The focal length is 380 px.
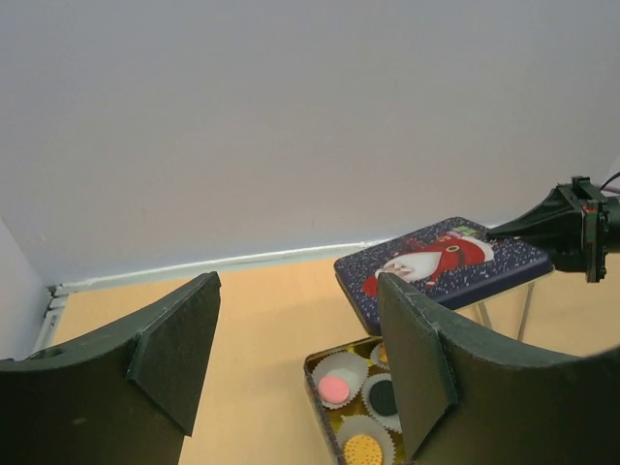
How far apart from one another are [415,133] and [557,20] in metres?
0.272

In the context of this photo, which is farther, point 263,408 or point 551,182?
point 551,182

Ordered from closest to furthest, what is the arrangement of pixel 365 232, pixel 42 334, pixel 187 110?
pixel 187 110 < pixel 42 334 < pixel 365 232

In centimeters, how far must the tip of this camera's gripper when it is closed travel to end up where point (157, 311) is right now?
6.0

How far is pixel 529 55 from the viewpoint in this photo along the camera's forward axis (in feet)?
2.037

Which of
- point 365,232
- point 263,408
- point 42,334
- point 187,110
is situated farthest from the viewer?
point 365,232

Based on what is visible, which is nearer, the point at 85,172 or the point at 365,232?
the point at 85,172

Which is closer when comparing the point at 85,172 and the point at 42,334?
the point at 85,172

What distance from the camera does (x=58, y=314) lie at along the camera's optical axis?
650 mm

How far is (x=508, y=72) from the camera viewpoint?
24.84 inches

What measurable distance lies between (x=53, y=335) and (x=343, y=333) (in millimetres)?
471

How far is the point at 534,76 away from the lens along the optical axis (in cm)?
64.6

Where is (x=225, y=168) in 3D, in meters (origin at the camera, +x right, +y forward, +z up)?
(-0.145, 0.628, 0.116)

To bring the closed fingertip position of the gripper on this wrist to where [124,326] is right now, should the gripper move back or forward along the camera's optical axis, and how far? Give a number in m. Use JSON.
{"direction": "back", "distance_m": 0.058}

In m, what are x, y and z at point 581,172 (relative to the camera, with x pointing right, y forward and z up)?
(0.587, 0.819, 0.142)

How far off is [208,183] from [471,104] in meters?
0.473

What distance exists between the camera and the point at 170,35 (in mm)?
493

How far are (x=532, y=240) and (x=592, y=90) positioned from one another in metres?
0.527

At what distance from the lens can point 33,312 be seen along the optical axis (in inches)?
25.09

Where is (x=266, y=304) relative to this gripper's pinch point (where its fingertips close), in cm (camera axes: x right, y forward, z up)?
(-7.5, 51.8, -10.1)

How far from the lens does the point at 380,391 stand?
1.691ft

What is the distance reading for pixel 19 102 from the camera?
0.504 metres

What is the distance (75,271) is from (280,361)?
16.71 inches

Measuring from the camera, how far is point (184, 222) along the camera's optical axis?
0.678m

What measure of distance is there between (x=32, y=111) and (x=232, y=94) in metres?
0.271

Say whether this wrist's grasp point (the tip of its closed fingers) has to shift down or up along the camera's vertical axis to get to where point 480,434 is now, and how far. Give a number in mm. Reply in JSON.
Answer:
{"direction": "down", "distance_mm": 18}

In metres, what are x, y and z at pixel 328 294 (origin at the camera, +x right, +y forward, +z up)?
(0.029, 0.687, -0.103)
